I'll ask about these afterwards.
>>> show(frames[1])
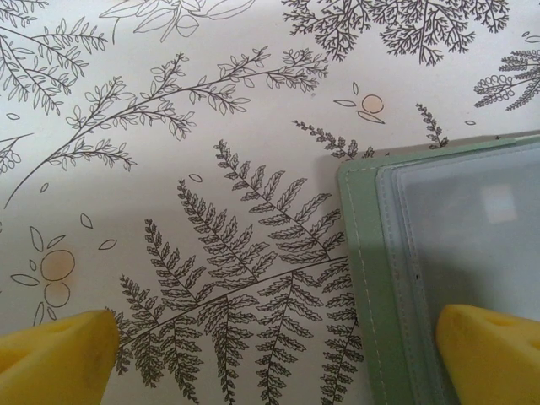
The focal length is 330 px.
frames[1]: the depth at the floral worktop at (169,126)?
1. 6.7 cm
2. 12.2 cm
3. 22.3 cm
2
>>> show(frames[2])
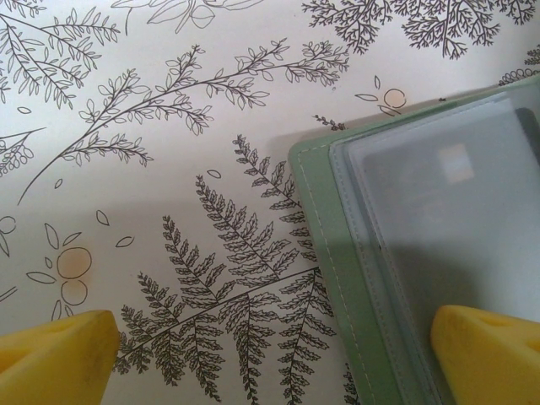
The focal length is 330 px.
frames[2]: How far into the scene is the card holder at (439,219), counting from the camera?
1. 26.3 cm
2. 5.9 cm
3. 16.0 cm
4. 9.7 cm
4
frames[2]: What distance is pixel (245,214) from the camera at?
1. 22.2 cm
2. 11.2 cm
2
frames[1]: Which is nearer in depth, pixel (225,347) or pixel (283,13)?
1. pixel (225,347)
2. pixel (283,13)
1
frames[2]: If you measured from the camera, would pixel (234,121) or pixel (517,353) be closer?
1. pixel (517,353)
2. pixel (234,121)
1
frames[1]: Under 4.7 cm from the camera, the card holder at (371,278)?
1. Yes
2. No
2
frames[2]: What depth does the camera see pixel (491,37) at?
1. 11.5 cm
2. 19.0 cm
1
